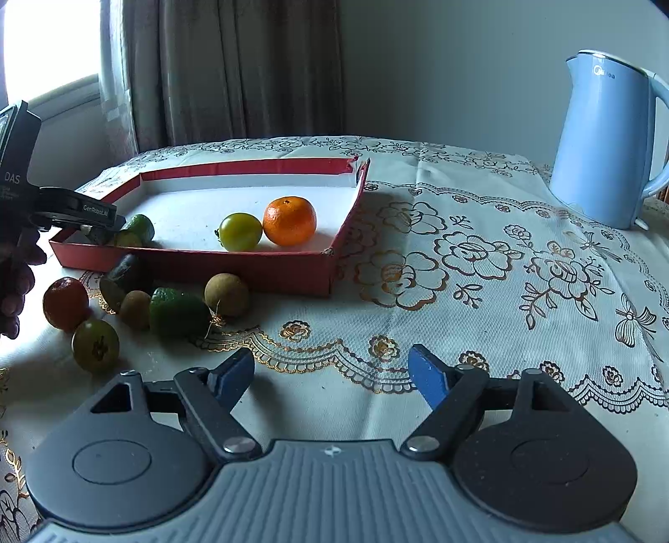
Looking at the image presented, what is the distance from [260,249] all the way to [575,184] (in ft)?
1.31

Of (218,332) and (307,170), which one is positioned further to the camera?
(307,170)

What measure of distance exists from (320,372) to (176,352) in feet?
0.29

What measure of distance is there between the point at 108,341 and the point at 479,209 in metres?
0.35

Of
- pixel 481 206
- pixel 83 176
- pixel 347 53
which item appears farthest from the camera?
pixel 347 53

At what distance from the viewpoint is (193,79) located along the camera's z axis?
68.9cm

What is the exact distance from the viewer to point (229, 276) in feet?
0.62

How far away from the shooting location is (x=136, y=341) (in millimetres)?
176

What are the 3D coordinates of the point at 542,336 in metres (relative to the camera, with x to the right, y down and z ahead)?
(0.136, 0.038, 0.166)

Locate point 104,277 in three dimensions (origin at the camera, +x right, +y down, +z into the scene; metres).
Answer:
(-0.165, 0.000, 0.185)

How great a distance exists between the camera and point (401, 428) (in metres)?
0.13

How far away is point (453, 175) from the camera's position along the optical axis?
38.3 centimetres

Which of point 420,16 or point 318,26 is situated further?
point 318,26

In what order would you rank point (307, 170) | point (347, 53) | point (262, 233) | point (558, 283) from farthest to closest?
point (347, 53), point (307, 170), point (262, 233), point (558, 283)

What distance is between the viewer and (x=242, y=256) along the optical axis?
190 millimetres

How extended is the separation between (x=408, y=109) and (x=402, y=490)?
3.934ft

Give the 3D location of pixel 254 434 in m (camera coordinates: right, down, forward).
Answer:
(-0.036, 0.074, 0.131)

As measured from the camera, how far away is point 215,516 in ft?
0.12

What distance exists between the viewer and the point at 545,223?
0.930 feet

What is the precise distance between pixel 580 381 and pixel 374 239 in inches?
7.55

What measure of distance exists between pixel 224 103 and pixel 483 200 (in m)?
0.82

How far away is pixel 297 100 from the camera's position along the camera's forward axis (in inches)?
41.61

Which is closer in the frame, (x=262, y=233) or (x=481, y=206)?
(x=262, y=233)
